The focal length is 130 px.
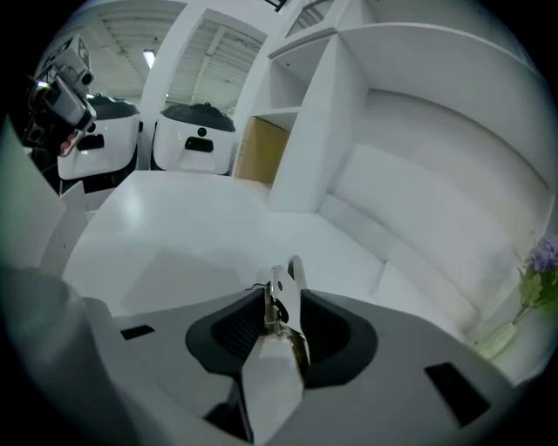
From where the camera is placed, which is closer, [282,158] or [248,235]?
[248,235]

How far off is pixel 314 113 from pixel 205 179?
384mm

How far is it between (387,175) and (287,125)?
14.28 inches

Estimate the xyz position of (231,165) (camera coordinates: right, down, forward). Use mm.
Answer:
(-406, -501, 1023)

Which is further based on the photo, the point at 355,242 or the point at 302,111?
the point at 355,242

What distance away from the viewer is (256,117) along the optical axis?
38.7 cm

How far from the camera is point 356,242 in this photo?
0.387m

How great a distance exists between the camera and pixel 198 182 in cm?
36.0

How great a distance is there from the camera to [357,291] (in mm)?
199

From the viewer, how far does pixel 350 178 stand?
1.354 feet

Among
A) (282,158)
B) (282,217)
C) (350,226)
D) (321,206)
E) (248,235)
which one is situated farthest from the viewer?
(321,206)

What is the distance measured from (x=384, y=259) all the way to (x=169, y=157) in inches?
44.31

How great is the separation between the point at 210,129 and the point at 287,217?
0.780m

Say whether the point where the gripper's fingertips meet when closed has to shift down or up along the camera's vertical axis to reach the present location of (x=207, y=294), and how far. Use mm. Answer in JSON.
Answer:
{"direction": "down", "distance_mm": 23}

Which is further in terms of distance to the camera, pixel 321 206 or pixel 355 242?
pixel 321 206

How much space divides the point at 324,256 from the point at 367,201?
265 millimetres

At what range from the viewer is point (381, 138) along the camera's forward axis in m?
0.316

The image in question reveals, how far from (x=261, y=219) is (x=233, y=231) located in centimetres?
8.9

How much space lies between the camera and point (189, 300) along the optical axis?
0.108 metres

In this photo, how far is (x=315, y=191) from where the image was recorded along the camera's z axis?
429 millimetres

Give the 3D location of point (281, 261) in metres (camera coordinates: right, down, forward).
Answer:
(0.003, 0.060, 0.206)

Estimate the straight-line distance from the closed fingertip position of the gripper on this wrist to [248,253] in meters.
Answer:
0.099

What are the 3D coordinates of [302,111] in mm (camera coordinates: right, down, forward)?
(53, -254, 240)

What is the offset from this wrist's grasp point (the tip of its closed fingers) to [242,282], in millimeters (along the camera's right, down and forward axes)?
(-38, 19, 44)

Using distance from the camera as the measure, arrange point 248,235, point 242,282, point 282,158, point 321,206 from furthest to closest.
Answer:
point 321,206 > point 282,158 > point 248,235 > point 242,282

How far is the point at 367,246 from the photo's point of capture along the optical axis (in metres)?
0.373

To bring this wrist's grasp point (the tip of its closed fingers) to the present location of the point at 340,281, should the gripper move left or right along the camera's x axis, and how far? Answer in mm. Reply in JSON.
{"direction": "right", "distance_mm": 114}
